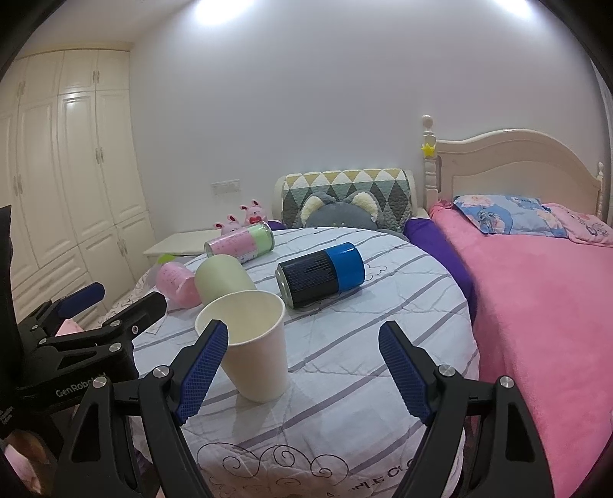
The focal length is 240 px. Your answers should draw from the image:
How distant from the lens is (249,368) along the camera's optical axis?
0.518ft

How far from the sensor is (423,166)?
1090 millimetres

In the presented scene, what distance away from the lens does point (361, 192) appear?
41.03 inches

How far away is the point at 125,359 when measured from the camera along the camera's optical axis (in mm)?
78

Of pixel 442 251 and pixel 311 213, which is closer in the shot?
pixel 442 251

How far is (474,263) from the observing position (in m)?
0.611

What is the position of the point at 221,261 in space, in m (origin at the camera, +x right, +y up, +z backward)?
(-0.109, 0.001, -0.310)

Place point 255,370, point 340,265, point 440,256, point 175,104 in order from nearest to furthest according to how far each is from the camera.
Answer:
point 255,370 → point 340,265 → point 440,256 → point 175,104

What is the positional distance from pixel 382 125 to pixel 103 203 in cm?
205.7

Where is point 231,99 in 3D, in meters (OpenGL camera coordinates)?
(-0.443, 1.028, -1.179)

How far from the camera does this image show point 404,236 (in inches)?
35.96

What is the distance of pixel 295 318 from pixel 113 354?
0.238 metres

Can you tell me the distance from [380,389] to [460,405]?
14.5 cm

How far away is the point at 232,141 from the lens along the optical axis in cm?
132.4

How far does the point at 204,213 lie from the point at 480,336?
177.0 cm

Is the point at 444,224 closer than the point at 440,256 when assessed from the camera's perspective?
No

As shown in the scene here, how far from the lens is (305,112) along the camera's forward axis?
1.131 m
